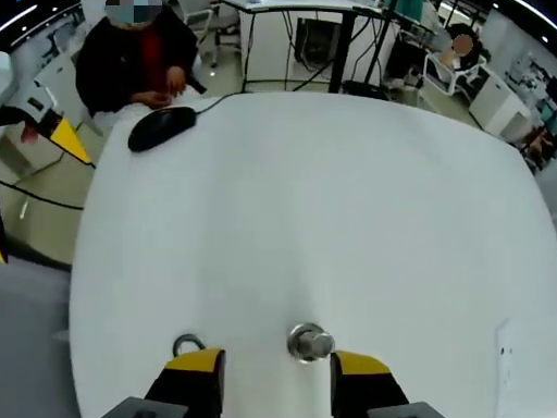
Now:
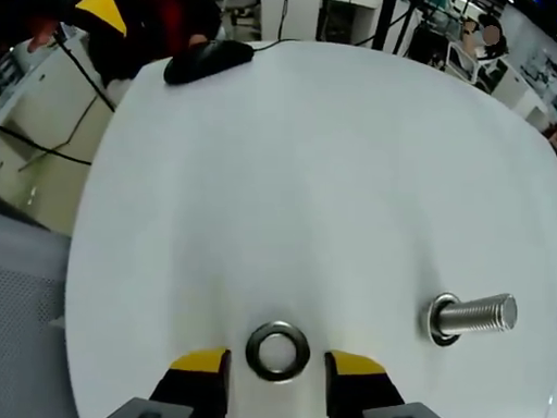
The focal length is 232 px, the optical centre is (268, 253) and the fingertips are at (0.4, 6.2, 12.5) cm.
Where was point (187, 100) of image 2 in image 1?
[151, 163]
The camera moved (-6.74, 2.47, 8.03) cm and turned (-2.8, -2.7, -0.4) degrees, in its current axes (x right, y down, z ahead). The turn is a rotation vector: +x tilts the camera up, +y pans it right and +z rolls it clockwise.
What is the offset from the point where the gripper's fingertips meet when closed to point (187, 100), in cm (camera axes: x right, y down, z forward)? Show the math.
Match in image 1: (151, 163)
Lens distortion: too large to triangulate
Depth by eye ~ 18.7 cm
Right of the camera ~ -8.2 cm
Down from the camera ~ -15.5 cm
Offset = (right, down, depth) - fingertips = (-8.2, -15.5, 18.7) - (0.4, 6.2, 12.5) = (-8.6, -21.7, 6.2) cm
If I closed now, would that point be between the fingertips? no
